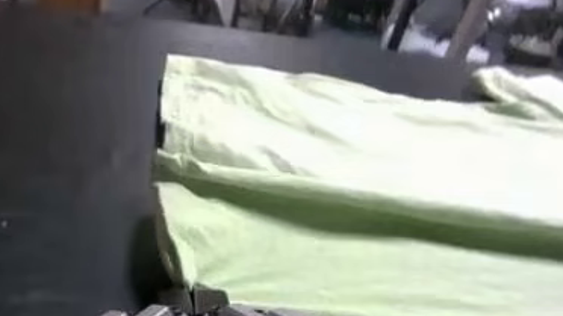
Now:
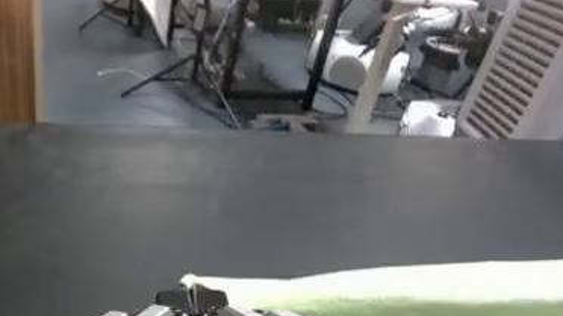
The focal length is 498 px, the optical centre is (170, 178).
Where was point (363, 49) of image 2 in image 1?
[439, 41]
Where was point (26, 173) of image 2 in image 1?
[88, 44]
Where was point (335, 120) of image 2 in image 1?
hidden
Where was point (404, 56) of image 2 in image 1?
[484, 53]
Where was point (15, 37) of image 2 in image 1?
out of view
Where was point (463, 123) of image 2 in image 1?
hidden
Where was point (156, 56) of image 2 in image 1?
hidden
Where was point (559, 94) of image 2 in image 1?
out of view
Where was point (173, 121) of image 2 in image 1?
hidden
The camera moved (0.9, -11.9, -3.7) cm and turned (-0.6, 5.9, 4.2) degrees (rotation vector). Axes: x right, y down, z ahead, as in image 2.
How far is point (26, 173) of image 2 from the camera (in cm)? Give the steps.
Same point in image 1: (88, 44)
Lens distortion: small
Without the rotation = (88, 44) rotated by (0.6, -5.9, -4.2) degrees = (24, 44)
Disparity in y = 44 - 173 = -129 px
Pixels from centre = 44 - 178 = -134 px
Depth = (focal length · move down - pixels from centre · move ahead) / disparity = (498 · (-11.9) - (-134) · (-3.7)) / (-129) = (-5926.2 - 495.8) / (-129) = -6422 / (-129) = 49.8 cm
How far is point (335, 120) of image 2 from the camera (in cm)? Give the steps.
Same point in image 1: hidden, so can't triangulate
Depth by eye ≈ 259.7 cm
